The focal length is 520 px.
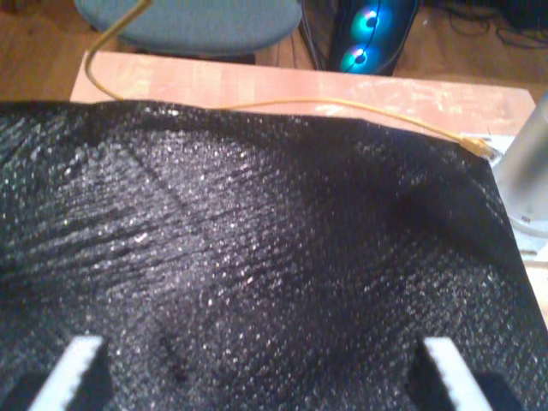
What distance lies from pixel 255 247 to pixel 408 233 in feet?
0.44

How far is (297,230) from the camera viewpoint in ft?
1.42

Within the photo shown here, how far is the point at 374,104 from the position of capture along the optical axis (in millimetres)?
666

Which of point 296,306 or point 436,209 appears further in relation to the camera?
point 436,209

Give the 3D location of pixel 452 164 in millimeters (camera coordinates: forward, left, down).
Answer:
(510, -172, -43)

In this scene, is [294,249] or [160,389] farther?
[294,249]

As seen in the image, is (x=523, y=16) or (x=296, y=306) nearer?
(x=296, y=306)

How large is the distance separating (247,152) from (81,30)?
65.65 inches

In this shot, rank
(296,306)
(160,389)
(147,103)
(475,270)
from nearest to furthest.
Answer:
(160,389), (296,306), (475,270), (147,103)

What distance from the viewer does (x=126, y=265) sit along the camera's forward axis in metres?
0.39

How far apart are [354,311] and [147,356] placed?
0.15 m

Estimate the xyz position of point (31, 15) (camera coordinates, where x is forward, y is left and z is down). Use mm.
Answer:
(1899, 879, -698)

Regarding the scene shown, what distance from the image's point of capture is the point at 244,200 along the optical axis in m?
0.44

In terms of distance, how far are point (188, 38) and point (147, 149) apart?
0.77m

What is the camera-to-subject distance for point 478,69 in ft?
6.93

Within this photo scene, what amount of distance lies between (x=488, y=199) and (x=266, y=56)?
60.23 inches

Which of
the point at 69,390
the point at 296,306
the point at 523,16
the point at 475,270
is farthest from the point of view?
the point at 523,16

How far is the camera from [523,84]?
6.856 ft

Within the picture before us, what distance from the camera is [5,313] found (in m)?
0.36

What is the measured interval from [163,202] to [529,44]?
2.31m

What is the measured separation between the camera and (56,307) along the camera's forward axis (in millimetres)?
368

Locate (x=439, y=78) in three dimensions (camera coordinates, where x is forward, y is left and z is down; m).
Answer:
(2.040, -0.639, -0.508)

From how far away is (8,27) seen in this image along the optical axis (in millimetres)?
1844
